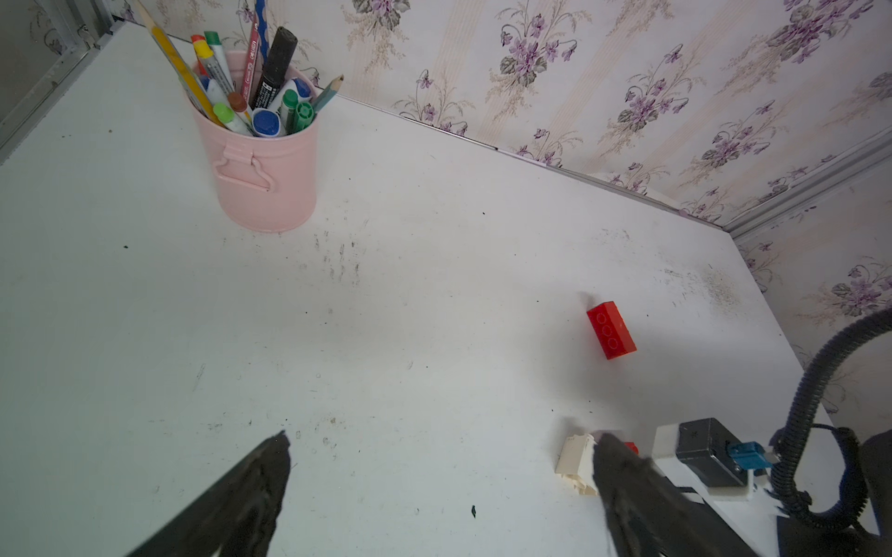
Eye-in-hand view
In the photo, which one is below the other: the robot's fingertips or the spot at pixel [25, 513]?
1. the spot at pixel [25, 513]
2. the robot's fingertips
1. the spot at pixel [25, 513]
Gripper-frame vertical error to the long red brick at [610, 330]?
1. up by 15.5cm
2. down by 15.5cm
2. down by 15.5cm
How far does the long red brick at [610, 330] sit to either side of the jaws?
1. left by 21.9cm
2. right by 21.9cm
2. right by 21.9cm
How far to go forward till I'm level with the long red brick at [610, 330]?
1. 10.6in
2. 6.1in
1. 10.6in
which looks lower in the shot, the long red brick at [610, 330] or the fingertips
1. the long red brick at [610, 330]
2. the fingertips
2. the fingertips
